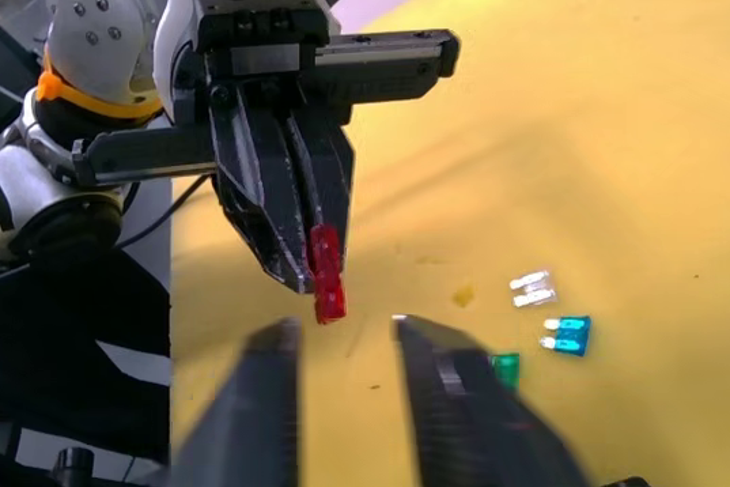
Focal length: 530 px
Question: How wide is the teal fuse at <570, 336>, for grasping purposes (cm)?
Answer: 2.0 centimeters

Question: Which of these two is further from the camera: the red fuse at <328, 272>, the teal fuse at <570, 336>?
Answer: The teal fuse

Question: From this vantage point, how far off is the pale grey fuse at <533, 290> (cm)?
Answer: 25.5 centimeters

